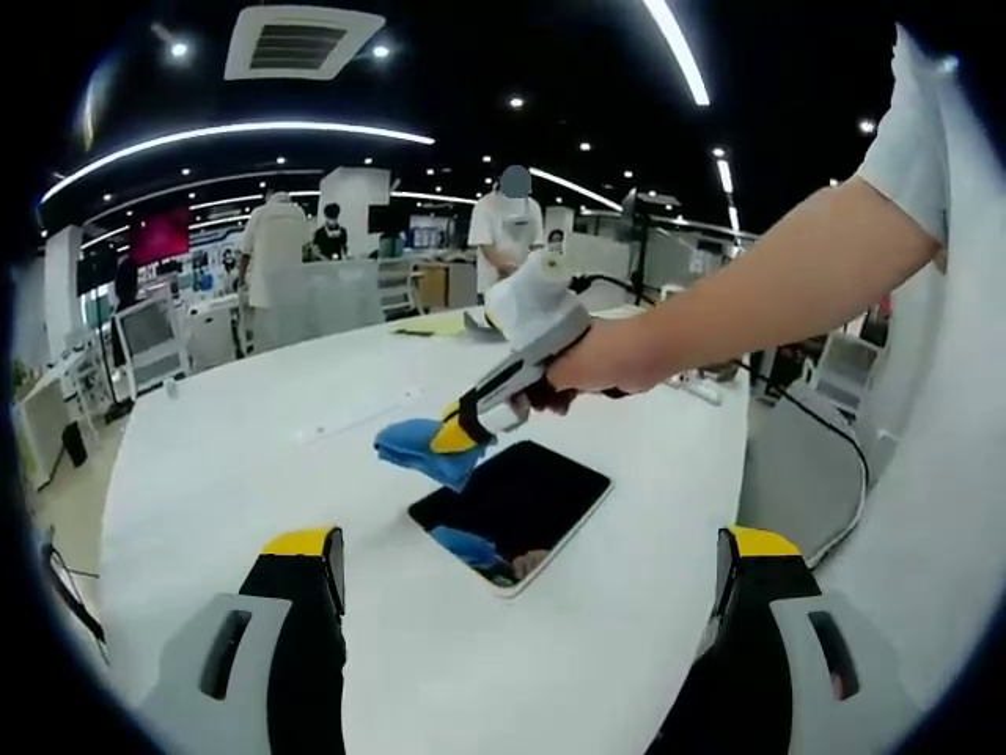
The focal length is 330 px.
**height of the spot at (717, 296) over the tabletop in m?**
0.278

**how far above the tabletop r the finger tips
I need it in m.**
0.196

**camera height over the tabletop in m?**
0.292

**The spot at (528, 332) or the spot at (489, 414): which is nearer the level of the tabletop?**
spot at (489, 414)

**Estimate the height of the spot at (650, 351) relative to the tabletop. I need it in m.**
0.227

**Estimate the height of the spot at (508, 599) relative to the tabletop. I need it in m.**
0.000

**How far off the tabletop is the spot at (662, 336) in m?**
0.241

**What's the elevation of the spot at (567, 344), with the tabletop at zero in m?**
0.220

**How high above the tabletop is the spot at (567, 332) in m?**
0.230

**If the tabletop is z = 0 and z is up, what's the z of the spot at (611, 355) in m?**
0.218

